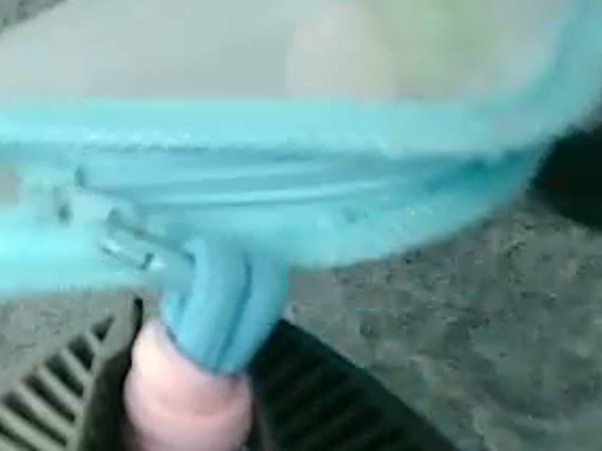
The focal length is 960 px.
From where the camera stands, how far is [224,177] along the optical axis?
4.47 inches

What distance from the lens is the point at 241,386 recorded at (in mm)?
111

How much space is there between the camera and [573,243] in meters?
0.23

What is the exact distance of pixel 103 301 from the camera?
253mm

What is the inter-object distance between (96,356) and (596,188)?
7.2 centimetres

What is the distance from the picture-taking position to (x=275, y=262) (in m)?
0.11

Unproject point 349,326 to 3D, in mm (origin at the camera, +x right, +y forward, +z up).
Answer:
(12, 234, -24)

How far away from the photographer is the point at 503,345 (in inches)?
8.81

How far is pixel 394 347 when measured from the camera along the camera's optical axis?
0.752 ft

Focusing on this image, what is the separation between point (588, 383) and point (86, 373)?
138 mm

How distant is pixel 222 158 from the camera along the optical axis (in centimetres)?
11.2

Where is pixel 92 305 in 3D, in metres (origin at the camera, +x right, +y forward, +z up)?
(-0.055, 0.253, -0.021)

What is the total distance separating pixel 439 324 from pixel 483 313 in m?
0.01

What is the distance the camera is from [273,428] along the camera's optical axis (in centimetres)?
10.4

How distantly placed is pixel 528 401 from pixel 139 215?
13.2 centimetres

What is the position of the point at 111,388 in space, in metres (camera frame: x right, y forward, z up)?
(-0.022, 0.111, -0.019)
